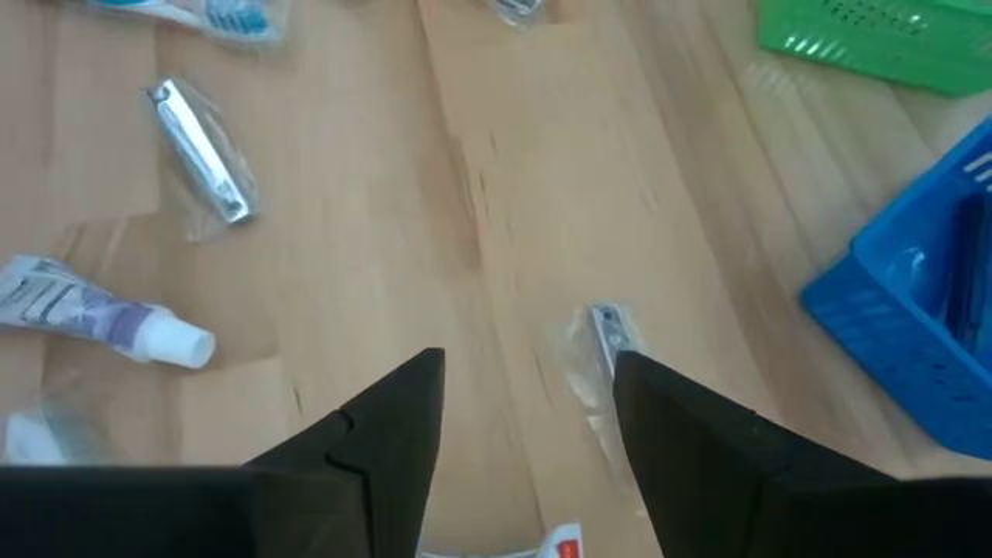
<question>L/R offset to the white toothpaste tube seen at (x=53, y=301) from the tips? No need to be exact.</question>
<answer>Approximately 0.18 m to the left.</answer>
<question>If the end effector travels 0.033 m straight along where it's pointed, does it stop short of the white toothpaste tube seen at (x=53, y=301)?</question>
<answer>yes</answer>
